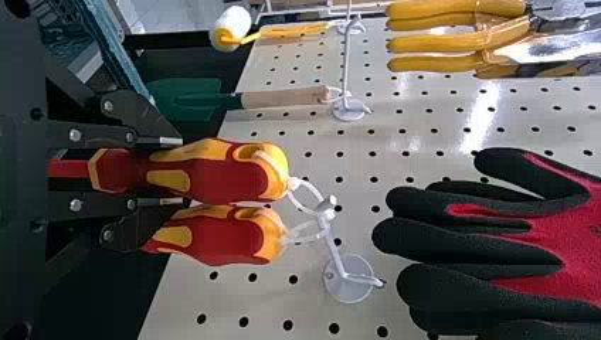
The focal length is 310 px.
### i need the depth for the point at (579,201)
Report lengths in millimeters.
approx. 151mm

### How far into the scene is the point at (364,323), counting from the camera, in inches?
approx. 7.4in

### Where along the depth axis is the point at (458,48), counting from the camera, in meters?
approx. 0.223m

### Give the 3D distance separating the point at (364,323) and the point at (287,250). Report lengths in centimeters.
approx. 7.2cm

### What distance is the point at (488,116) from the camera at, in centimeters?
approx. 29.0cm

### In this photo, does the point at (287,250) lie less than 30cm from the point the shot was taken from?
yes

